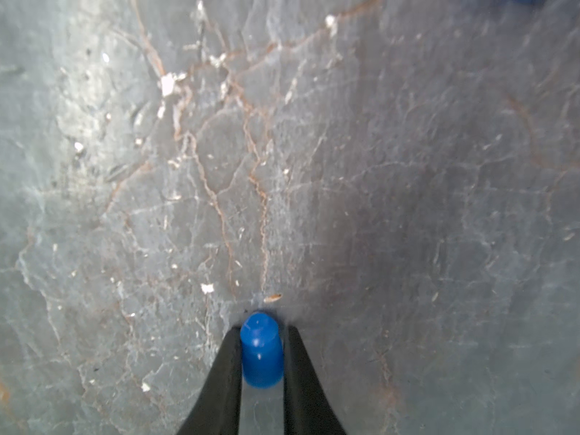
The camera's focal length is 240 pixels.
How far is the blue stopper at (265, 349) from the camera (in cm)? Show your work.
Actual span ≈ 1.5 cm
Edge pixels: (242, 351), (282, 348)
Span in the image = √((282 − 242)² + (351 − 348)²) = 40 px
Depth = focal length × actual span ÷ span in the image = 240 × 1.5 ÷ 40 = 9.0 cm
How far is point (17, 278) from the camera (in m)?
0.083
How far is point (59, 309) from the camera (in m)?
0.088
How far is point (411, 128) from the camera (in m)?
0.079
